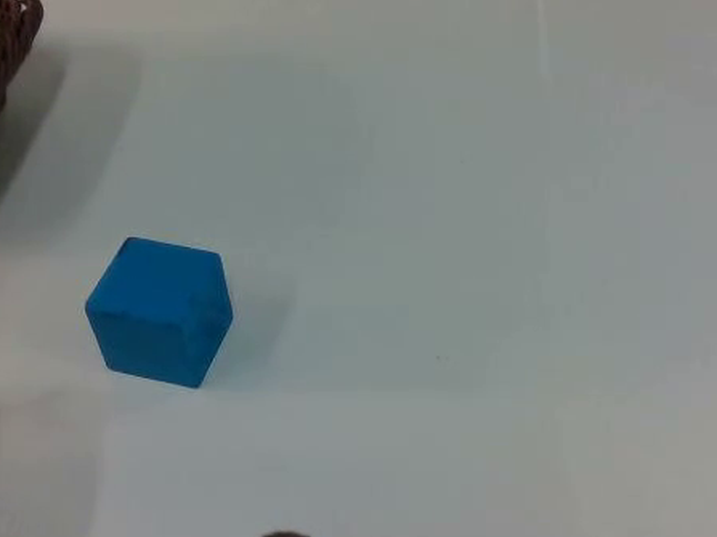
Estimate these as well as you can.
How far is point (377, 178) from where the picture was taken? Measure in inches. It's roughly 22.8 inches from the lens.
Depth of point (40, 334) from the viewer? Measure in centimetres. Depth: 50.5 centimetres.
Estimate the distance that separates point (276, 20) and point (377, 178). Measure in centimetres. approx 18.3 centimetres
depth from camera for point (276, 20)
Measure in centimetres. About 69.8 centimetres from the camera.
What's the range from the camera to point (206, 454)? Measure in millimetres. Depth: 450 millimetres.
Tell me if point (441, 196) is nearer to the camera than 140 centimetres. Yes
